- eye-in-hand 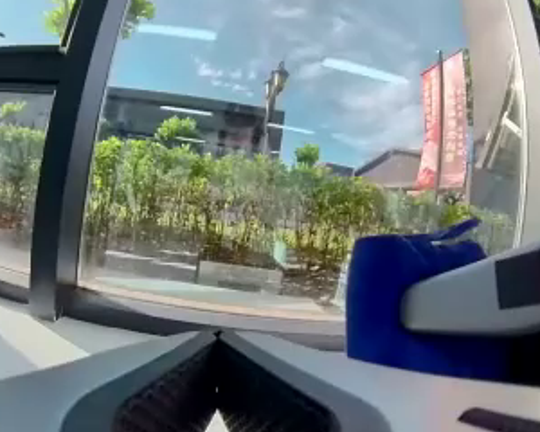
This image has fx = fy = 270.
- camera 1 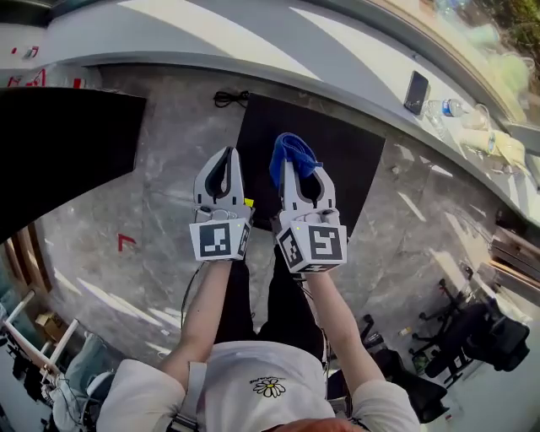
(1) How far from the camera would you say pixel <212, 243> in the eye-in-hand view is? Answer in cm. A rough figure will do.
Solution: 74
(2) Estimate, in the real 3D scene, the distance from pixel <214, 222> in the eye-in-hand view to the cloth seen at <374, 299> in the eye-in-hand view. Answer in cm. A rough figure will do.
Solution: 63
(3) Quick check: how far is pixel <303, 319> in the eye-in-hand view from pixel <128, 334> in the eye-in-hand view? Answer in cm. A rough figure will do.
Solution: 50
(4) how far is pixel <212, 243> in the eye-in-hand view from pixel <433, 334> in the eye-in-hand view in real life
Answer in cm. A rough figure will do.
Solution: 66
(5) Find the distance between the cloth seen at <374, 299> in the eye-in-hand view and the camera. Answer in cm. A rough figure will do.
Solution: 15
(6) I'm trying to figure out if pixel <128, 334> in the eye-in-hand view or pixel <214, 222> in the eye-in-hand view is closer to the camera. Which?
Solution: pixel <128, 334> in the eye-in-hand view
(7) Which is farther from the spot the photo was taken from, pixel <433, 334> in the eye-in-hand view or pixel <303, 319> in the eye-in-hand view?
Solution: pixel <303, 319> in the eye-in-hand view
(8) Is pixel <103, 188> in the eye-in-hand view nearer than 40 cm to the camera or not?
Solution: No
